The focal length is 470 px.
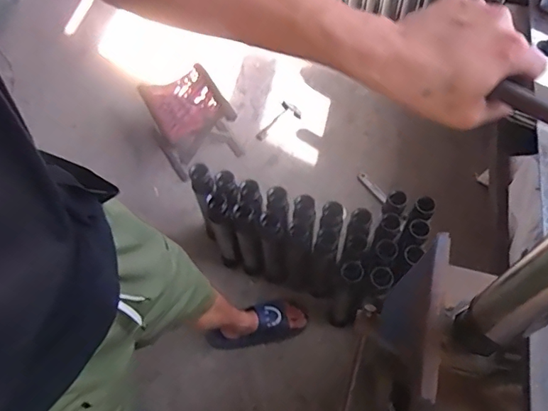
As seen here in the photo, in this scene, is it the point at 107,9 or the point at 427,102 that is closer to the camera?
the point at 427,102

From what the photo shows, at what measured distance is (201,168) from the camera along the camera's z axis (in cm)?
128.7

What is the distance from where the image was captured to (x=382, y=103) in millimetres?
1795

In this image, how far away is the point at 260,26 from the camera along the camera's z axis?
1.160 feet

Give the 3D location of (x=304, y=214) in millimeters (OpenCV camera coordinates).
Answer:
(83, 23, 1243)

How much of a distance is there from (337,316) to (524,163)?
0.772 metres

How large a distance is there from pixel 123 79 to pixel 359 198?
1221mm

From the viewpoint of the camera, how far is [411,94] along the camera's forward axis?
0.341 m

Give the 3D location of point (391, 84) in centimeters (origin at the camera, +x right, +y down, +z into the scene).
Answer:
(8.6, -8.9, 34.0)

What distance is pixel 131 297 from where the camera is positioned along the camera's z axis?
2.007 feet

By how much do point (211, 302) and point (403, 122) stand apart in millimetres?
1098

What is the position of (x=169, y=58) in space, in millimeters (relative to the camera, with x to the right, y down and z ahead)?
(-479, -674, 2186)

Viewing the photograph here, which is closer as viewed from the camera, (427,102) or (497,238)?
(427,102)

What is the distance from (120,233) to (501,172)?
4.291ft

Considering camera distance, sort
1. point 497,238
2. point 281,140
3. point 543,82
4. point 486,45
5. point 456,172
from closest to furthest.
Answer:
point 486,45 → point 543,82 → point 497,238 → point 456,172 → point 281,140

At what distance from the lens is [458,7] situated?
0.344 metres

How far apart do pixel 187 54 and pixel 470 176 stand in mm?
1380

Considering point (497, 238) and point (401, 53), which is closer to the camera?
point (401, 53)

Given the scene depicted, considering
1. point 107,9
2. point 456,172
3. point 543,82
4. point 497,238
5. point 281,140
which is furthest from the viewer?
point 107,9

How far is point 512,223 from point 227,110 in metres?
0.996

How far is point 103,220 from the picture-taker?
2.031ft

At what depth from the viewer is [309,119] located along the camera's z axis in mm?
1859

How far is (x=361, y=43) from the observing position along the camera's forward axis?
336mm
